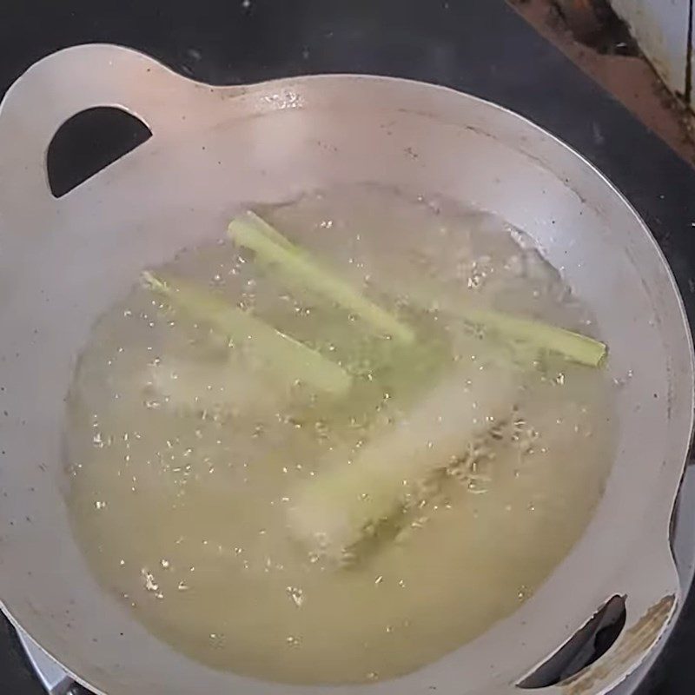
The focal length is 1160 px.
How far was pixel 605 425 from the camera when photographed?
2.35ft

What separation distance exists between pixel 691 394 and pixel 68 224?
424 mm

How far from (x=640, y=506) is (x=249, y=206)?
37 centimetres

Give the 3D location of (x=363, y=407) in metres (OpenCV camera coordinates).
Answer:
(0.01, 0.04, 0.74)

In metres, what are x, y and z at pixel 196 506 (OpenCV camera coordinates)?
(-0.09, 0.10, 0.72)

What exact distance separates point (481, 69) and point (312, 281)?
8.7 inches

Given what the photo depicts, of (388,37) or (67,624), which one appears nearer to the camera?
(67,624)

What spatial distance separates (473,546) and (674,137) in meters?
0.34

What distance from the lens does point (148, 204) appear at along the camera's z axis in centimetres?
82

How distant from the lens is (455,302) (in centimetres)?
79

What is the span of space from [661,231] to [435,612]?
31 centimetres

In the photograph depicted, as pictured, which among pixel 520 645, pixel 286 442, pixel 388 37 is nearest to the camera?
pixel 520 645

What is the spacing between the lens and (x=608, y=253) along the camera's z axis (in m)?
0.74

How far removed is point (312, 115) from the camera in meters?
0.81

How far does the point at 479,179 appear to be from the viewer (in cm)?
81

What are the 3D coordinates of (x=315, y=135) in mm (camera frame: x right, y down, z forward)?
(-23, -150, 823)

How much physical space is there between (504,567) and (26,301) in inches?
14.0

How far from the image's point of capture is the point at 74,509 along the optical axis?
72 centimetres

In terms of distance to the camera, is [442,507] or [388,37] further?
[388,37]

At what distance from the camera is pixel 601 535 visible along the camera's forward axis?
2.08ft

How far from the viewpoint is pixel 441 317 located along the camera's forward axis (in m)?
0.78

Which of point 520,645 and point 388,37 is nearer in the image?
point 520,645

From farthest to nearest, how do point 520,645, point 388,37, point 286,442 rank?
point 388,37 → point 286,442 → point 520,645
